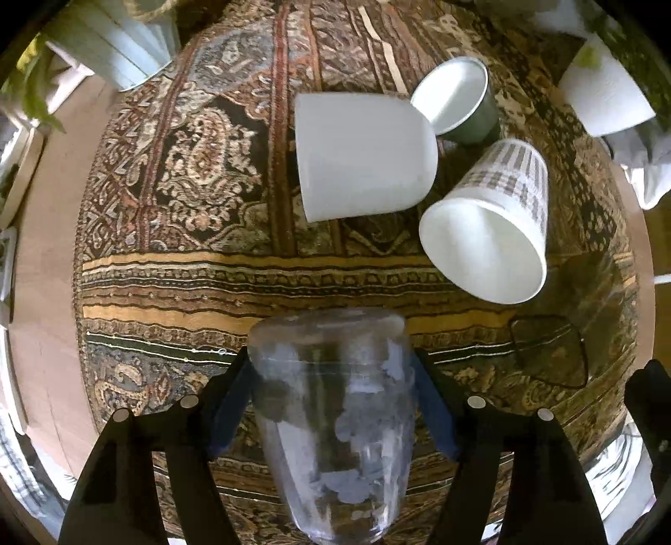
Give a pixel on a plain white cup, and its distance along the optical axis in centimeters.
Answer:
[360, 154], 10.8 centimeters

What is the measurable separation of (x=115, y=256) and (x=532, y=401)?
357 mm

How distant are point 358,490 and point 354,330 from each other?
0.226 ft

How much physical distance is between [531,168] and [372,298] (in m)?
0.128

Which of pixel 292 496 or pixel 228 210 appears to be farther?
pixel 228 210

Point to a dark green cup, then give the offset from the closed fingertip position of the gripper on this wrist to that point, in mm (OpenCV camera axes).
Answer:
[456,100], offset (87, -163, -1)

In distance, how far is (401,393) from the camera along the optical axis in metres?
0.091

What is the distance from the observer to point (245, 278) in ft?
0.492

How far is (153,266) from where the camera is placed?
0.146 m

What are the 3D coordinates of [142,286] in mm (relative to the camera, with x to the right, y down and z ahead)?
(-133, 1, 145)

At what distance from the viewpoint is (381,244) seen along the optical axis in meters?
0.156

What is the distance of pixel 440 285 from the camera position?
15.6cm

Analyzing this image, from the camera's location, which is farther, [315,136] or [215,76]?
[215,76]

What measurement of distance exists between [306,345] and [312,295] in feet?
0.203

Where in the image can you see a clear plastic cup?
(335, 432)

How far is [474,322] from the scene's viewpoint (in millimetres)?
155

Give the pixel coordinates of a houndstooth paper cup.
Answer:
[490,221]

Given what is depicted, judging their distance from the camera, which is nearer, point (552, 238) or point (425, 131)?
point (425, 131)

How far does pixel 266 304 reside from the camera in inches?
5.88

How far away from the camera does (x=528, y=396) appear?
15.3 cm

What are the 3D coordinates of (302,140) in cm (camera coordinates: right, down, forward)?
(-1.3, -6.5, 10.3)
